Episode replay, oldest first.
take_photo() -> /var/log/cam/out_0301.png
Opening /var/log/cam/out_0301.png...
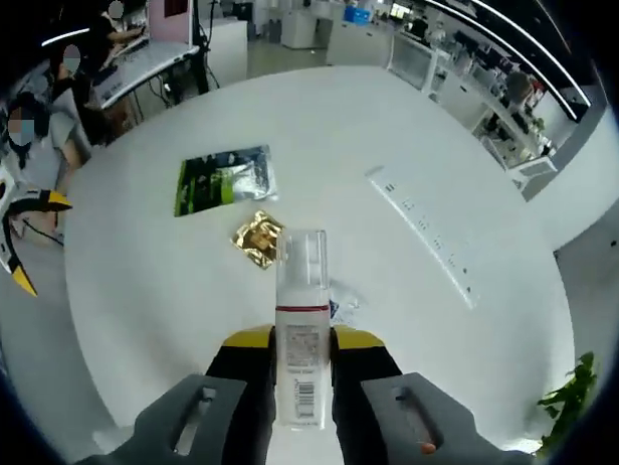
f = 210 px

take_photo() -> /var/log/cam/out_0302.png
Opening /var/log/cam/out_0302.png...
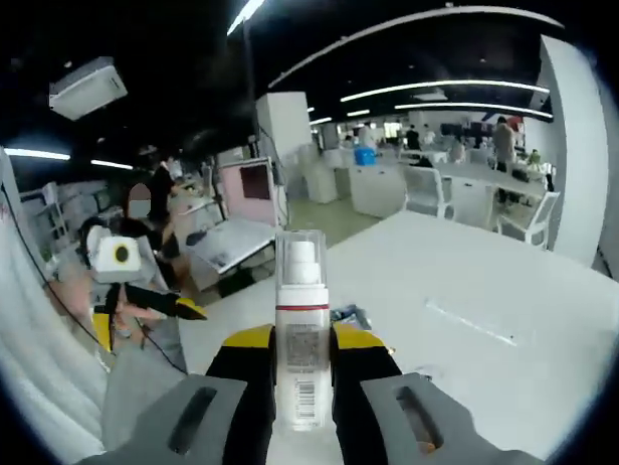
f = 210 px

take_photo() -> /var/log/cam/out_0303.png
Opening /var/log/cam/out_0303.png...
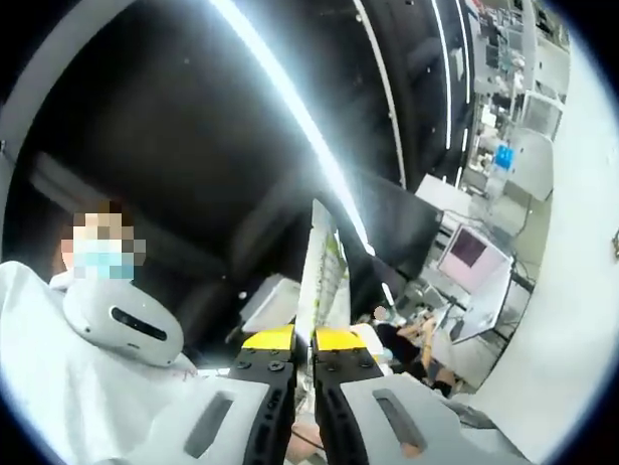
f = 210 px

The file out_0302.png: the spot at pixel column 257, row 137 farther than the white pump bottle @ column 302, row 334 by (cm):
35.5
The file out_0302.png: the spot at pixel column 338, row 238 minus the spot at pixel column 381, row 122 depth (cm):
-239.5
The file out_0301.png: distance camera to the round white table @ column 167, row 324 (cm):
20.4
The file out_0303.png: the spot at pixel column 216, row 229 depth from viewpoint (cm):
231.3
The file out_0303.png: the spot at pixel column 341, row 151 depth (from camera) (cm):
265.1
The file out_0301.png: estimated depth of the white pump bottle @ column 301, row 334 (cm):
9.7
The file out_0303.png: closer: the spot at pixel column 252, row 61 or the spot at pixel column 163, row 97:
spot at pixel column 163, row 97
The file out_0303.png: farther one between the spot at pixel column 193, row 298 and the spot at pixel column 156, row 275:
spot at pixel column 193, row 298
